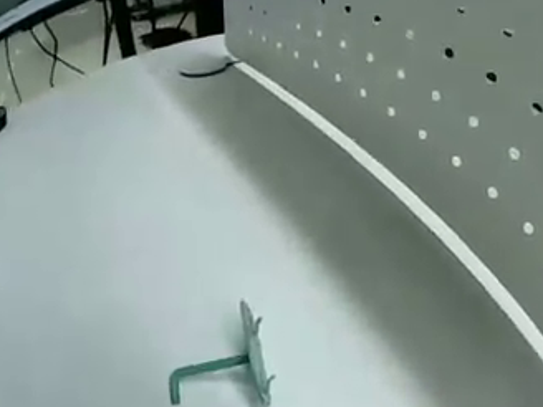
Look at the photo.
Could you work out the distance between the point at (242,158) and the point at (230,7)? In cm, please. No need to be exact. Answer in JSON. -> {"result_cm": 20}
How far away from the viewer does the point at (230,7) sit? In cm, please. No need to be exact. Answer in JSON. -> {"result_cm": 32}
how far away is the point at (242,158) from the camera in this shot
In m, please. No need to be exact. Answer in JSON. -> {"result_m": 0.24}
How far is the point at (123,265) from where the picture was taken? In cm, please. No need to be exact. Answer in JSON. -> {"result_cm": 17}
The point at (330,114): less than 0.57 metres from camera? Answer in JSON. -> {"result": true}
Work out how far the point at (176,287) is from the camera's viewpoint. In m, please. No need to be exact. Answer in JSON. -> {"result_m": 0.17}
